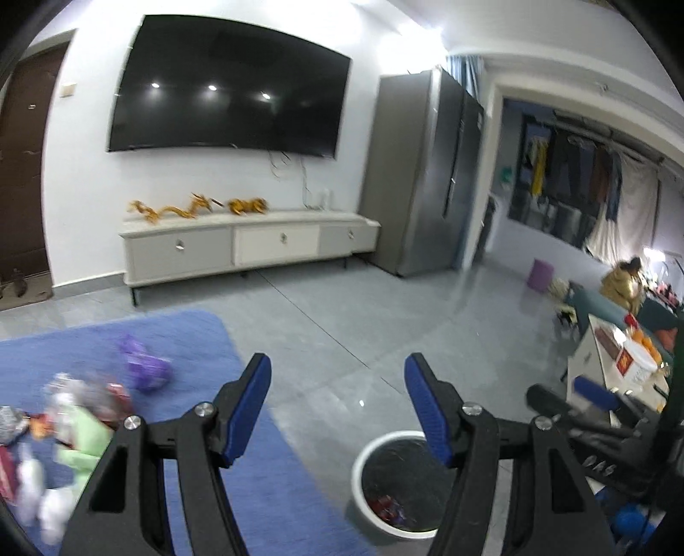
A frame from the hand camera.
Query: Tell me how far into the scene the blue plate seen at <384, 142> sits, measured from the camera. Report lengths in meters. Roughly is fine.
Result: not visible
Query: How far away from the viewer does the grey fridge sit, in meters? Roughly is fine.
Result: 1.7m
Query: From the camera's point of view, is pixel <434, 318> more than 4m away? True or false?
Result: false
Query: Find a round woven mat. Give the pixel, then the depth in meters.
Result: round woven mat not visible
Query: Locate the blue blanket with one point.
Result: <180, 342>
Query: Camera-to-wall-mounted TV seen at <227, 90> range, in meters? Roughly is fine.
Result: 1.1m
